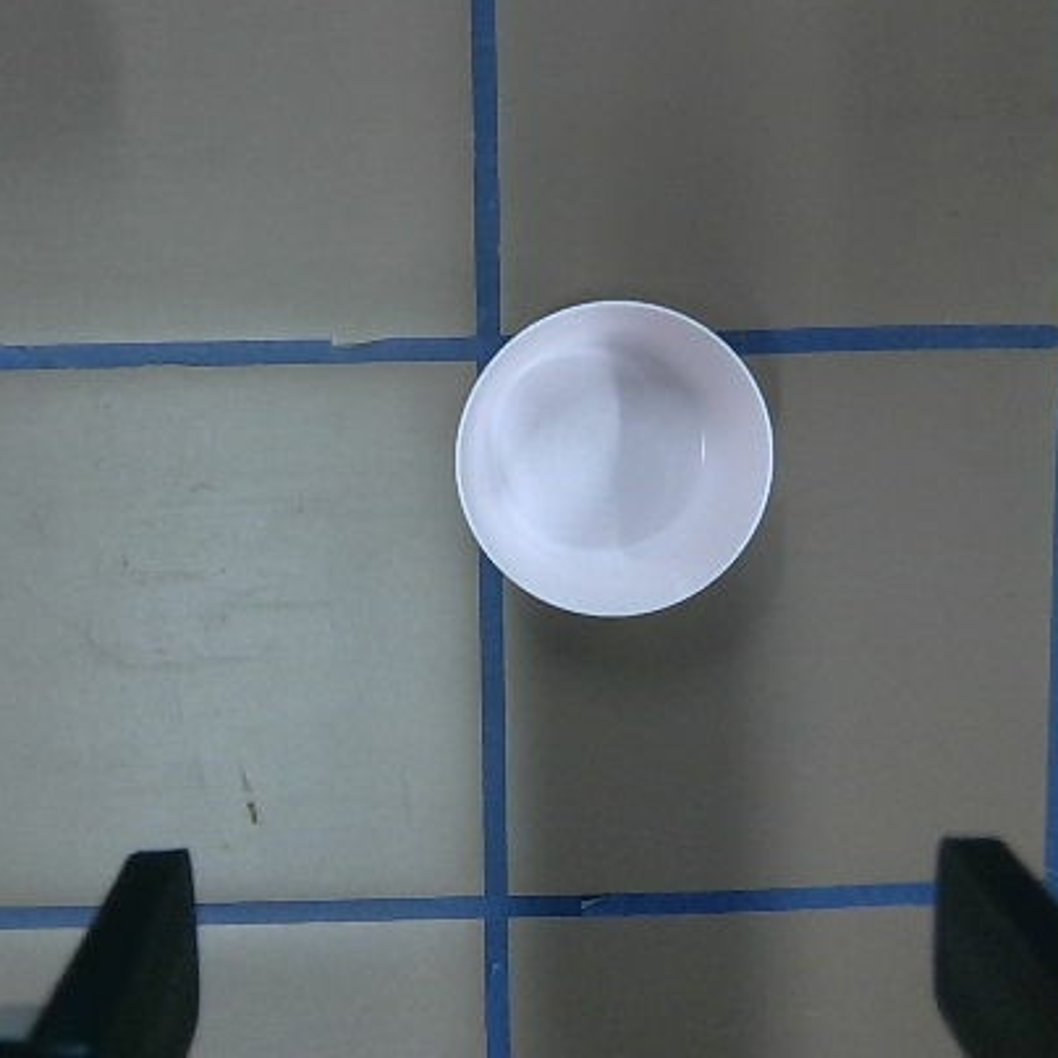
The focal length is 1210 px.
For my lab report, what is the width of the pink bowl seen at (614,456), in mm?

Roughly 119 mm.

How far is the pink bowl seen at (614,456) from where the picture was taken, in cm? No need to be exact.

Maybe 50 cm.

